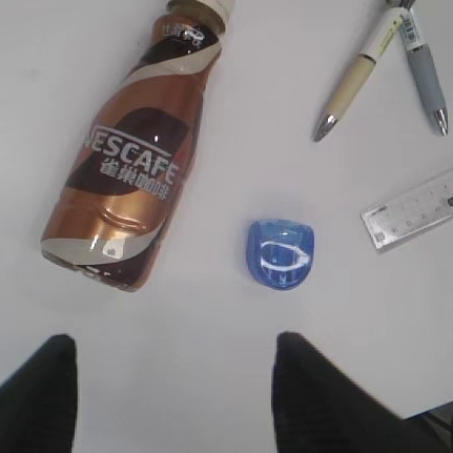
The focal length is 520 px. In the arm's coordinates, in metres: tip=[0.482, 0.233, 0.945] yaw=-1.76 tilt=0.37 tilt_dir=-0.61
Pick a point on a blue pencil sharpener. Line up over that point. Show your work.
Blue pencil sharpener: pixel (282, 246)
Spot straight below the gripper: (130, 291)
Error right in the picture ≈ 0.089 m
Error up in the picture ≈ 0.020 m
Picture right, in the arm's axes = (cos(yaw), sin(yaw)) = (cos(-1.76), sin(-1.76)) = (-0.188, -0.982)
Picture up, in the arm's axes = (-sin(yaw), cos(yaw)) = (0.982, -0.188)
Move = error right × picture right + error up × picture up = 0.089 × (-0.188, -0.982) + 0.020 × (0.982, -0.188) = (0.003, -0.091) m
Target = tip + move = (0.482, 0.233) + (0.003, -0.091) = (0.485, 0.142) m
Distance to move = √(0.003² + (-0.091)²) = 0.091 m
Already lined up (within 0.02 m)? 0.091 ≥ 0.02, so no
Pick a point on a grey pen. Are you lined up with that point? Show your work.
Grey pen: pixel (419, 55)
Spot straight below the gripper: (130, 291)
Error right in the picture ≈ 0.176 m
Error up in the picture ≈ 0.134 m
Picture right, in the arm's axes = (cos(yaw), sin(yaw)) = (cos(-1.76), sin(-1.76)) = (-0.188, -0.982)
Picture up, in the arm's axes = (-sin(yaw), cos(yaw)) = (0.982, -0.188)
Move = error right × picture right + error up × picture up = 0.176 × (-0.188, -0.982) + 0.134 × (0.982, -0.188) = (0.099, -0.198) m
Target = tip + move = (0.482, 0.233) + (0.099, -0.198) = (0.581, 0.035) m
Distance to move = √(0.099² + (-0.198)²) = 0.221 m
Lined up (within 0.02 m)? 0.221 ≥ 0.02, so no
